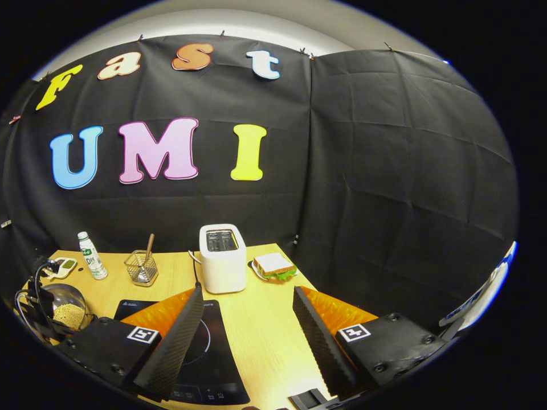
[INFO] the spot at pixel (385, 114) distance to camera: 26.1 in.
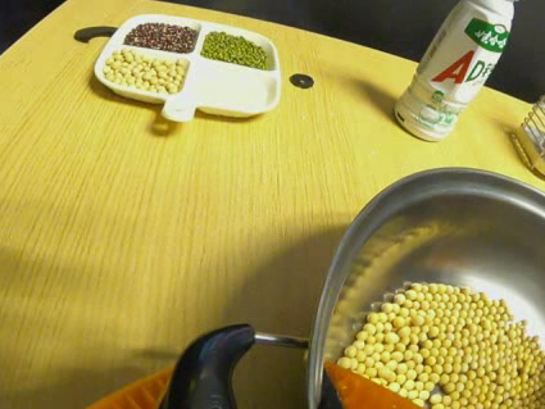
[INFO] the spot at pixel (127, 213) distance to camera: 8.9 in.
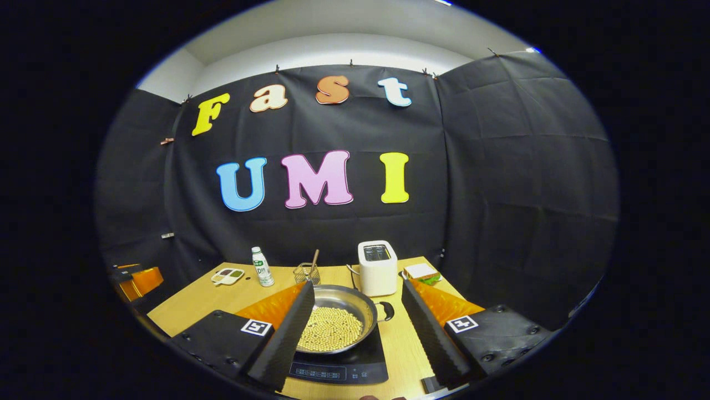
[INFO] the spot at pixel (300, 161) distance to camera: 34.9 in.
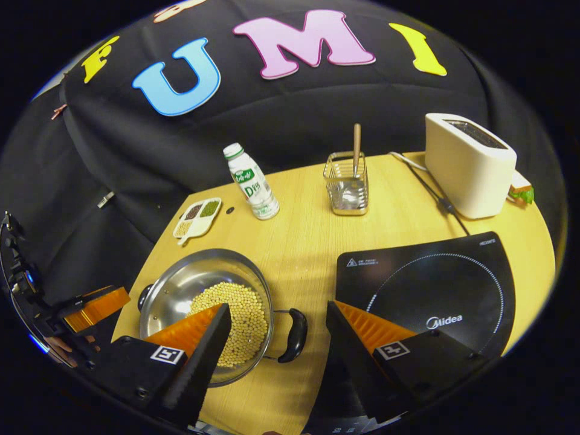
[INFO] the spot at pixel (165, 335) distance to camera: 3.0 in.
